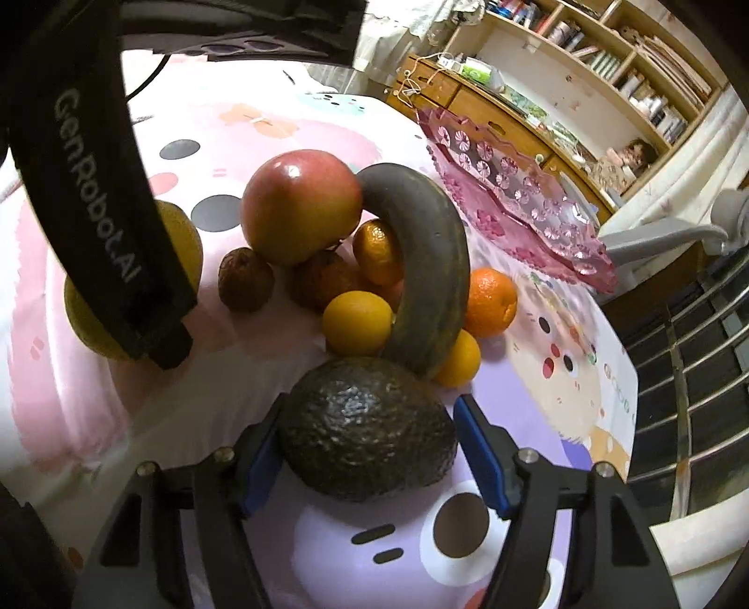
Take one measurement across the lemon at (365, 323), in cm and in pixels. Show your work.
True span ≈ 3.3 cm
Edges: (322, 323), (391, 323)
Span in pixels = 391 − 322 = 69 px
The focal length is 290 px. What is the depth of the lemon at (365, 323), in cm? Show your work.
Depth = focal length × true span ÷ span in pixels = 290 × 3.3 ÷ 69 = 13.9 cm
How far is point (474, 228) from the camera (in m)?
0.27
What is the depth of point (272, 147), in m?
0.23
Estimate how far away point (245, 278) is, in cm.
12.5
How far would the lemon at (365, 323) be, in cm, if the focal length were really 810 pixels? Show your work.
Depth = focal length × true span ÷ span in pixels = 810 × 3.3 ÷ 69 = 38.7 cm
